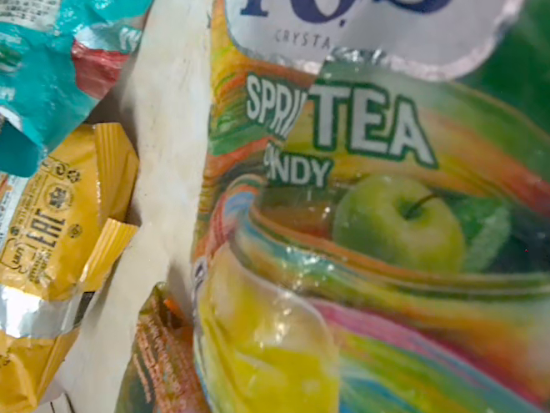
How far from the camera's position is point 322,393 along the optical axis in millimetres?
97

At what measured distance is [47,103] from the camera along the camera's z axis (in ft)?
0.584

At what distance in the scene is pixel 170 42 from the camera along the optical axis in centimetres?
19.8

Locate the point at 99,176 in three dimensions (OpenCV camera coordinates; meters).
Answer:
(-0.066, -0.012, 0.215)

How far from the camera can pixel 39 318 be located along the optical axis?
232 millimetres

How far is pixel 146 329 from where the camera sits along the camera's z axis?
0.211 m

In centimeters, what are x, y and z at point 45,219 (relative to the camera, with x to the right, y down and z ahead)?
(-8.7, 0.3, 22.0)

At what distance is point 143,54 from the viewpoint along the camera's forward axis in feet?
0.702

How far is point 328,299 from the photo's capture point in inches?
3.70

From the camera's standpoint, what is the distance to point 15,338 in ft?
0.763

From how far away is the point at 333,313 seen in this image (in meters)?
0.094

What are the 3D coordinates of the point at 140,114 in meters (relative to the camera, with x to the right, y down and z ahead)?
(-0.054, -0.036, 0.225)
